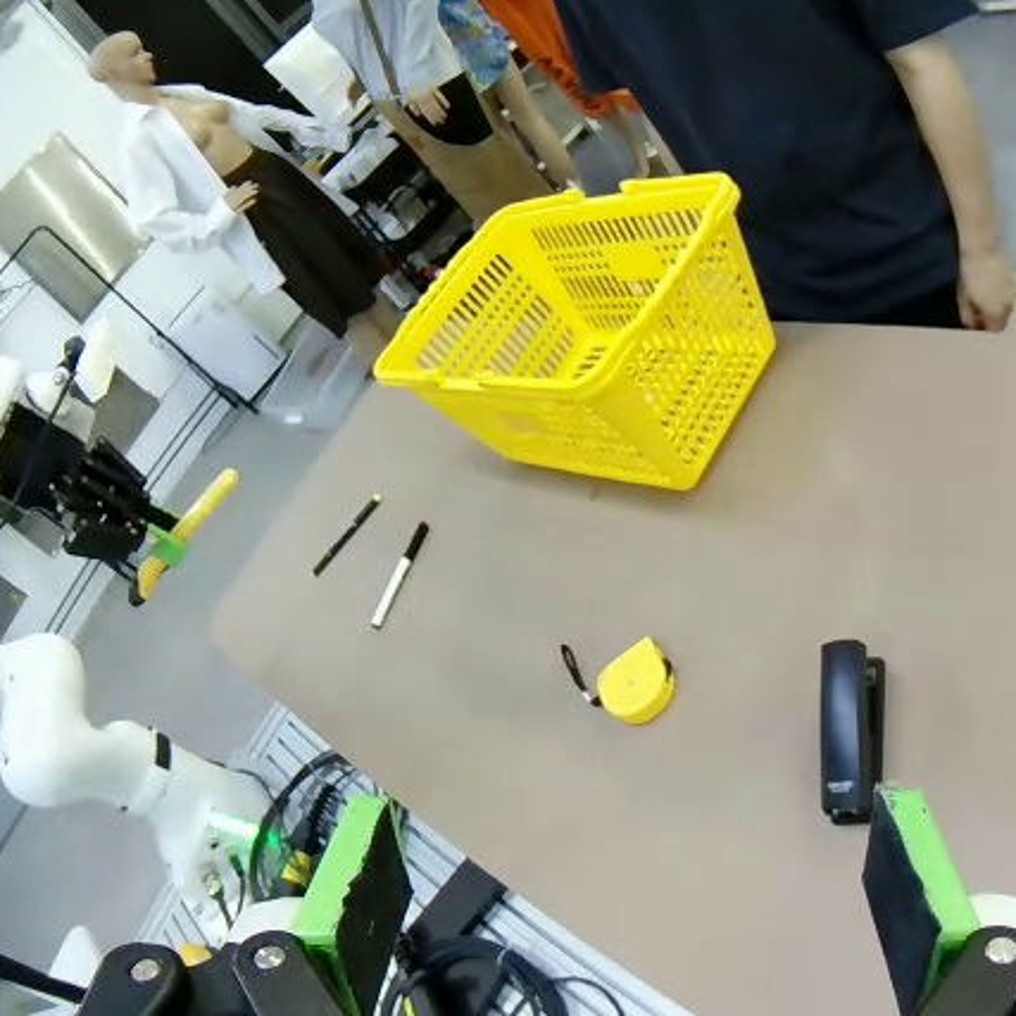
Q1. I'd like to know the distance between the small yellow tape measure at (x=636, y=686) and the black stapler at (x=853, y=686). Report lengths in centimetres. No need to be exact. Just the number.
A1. 19

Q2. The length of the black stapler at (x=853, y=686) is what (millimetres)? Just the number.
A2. 119

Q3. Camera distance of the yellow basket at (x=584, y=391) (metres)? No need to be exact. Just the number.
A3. 0.64

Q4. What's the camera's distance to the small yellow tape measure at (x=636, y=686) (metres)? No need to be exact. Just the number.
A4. 0.67

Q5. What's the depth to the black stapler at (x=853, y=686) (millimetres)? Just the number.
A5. 535

